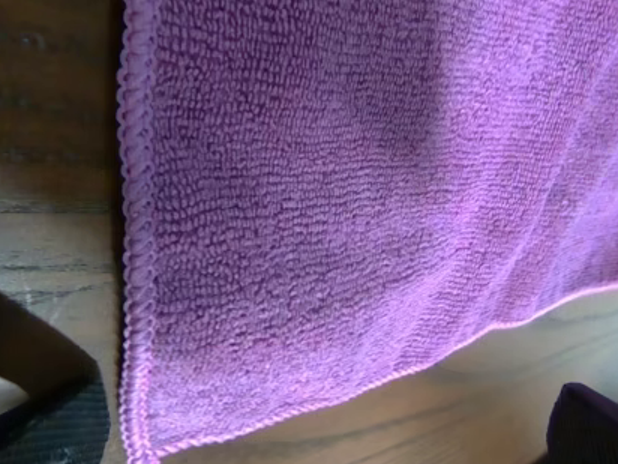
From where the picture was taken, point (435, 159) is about 12 cm away.
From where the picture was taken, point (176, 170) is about 8 cm away.
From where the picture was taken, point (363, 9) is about 9 cm away.
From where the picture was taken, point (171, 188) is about 9 cm away.
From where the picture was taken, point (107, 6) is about 7 cm away.
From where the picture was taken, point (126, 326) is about 9 cm away.
